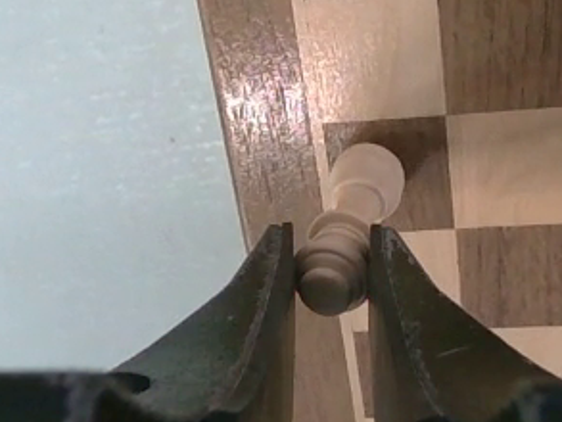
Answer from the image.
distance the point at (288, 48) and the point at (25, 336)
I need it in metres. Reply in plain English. Roughly 0.152 meters in a straight line.
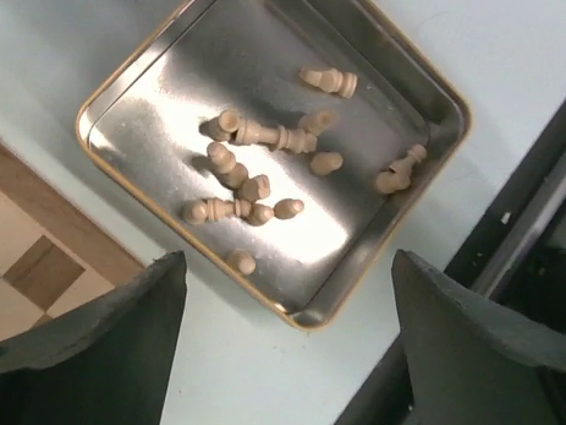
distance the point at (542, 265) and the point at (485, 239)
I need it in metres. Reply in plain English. Roughly 0.046 meters in a straight line.
